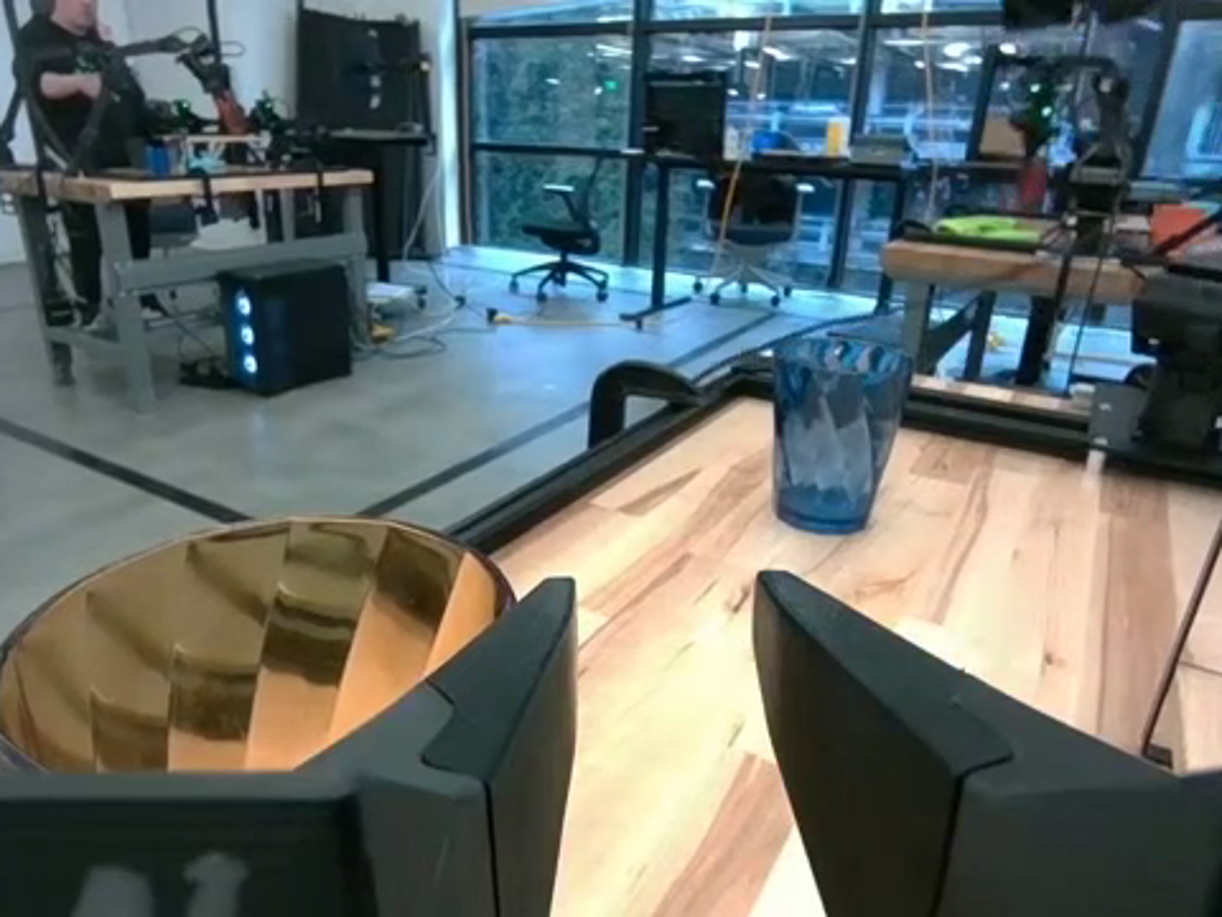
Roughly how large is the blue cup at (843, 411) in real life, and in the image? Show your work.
Physical size: about 12.7 cm
Edge pixels: (843, 337), (843, 533)
Apparent size = 533 - 337 = 196 px
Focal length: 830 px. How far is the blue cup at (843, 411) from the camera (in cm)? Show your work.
Depth = focal length * physical size / apparent size = 830 * 12.7 / 196 = 53.8 cm
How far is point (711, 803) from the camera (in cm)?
32.2
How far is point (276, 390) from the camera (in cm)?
340.7
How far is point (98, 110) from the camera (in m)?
2.991
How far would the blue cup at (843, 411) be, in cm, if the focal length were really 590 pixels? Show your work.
Depth = focal length * physical size / apparent size = 590 * 12.7 / 196 = 38.2 cm
